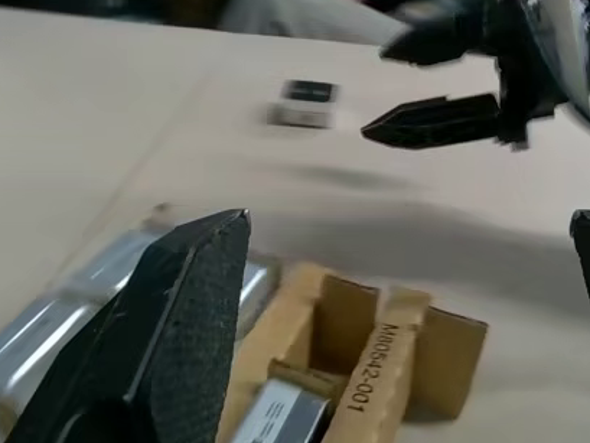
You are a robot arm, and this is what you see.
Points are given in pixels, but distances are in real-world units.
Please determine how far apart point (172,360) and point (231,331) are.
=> 2.8 cm
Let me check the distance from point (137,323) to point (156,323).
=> 0.2 cm
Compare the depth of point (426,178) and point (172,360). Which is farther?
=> Point (426,178)
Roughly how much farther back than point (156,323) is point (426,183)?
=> 31.2 cm
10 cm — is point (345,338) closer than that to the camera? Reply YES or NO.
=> NO
